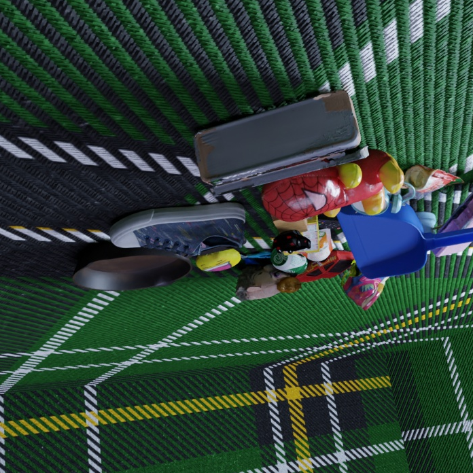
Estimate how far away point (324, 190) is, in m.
0.902
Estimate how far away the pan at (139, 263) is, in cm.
121.5
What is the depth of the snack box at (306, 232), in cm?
122.2
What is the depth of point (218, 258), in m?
1.280
